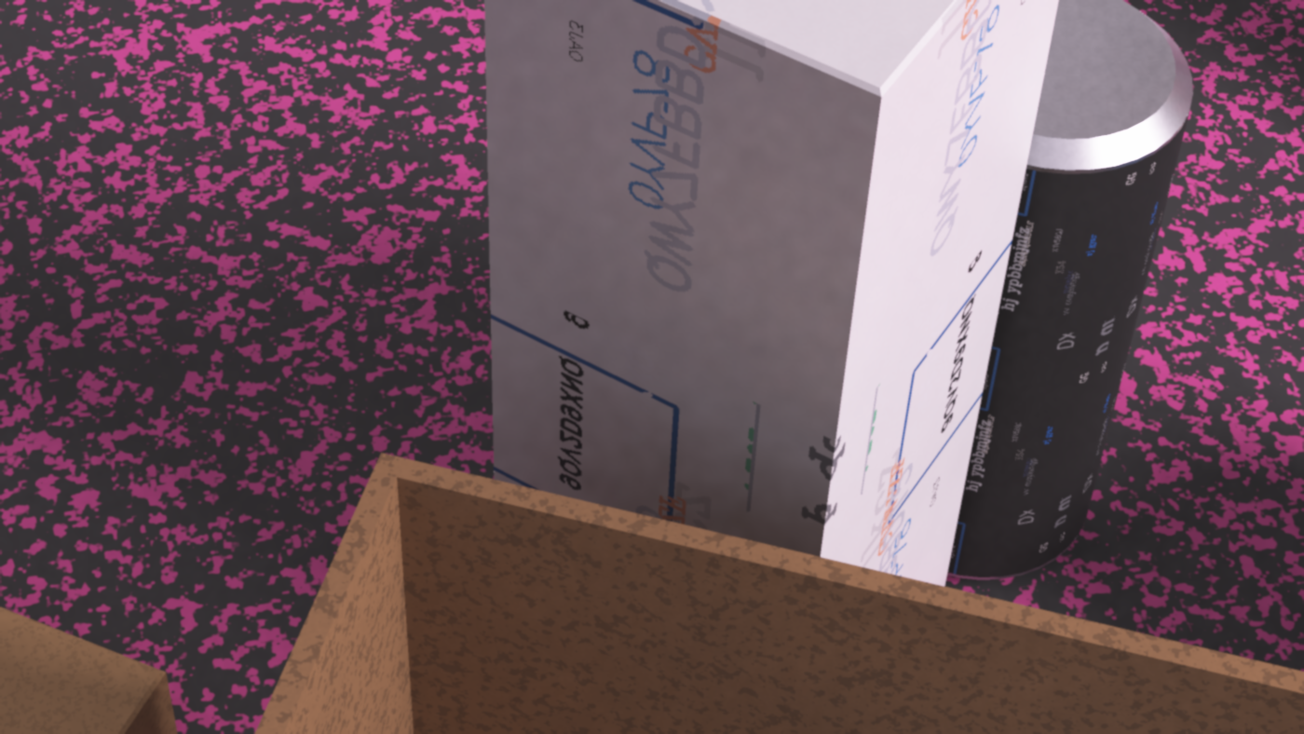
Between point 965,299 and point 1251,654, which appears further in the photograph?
point 1251,654

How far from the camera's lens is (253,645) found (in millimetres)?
563

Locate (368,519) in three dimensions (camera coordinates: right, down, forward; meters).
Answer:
(-0.047, 0.025, 0.436)

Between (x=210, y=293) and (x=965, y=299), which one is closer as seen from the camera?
(x=965, y=299)

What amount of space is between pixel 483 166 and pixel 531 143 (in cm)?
23.0

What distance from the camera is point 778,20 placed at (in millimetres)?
393

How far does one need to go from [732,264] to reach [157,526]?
20.7 centimetres

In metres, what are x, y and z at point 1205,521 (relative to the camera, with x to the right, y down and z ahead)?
(0.126, 0.035, 0.595)

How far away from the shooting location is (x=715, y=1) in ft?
1.297

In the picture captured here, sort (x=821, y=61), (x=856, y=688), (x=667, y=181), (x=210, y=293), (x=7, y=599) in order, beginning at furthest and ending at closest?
(x=210, y=293) → (x=7, y=599) → (x=856, y=688) → (x=667, y=181) → (x=821, y=61)

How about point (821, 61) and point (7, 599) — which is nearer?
point (821, 61)

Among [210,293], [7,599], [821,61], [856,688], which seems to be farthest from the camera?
[210,293]

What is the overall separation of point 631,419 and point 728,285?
0.160 ft

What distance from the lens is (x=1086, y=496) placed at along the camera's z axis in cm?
57.3

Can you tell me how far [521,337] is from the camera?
0.474 metres

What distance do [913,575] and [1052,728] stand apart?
99mm

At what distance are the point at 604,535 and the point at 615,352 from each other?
0.038 m

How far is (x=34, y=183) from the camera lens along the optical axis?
0.654m

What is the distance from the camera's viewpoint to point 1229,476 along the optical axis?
0.604 meters

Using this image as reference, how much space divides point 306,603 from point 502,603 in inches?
4.80

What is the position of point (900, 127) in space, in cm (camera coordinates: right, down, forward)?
(3.8, -3.7, 39.8)

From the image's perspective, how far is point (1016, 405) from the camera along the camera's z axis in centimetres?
53.2

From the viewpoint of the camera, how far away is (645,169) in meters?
0.424
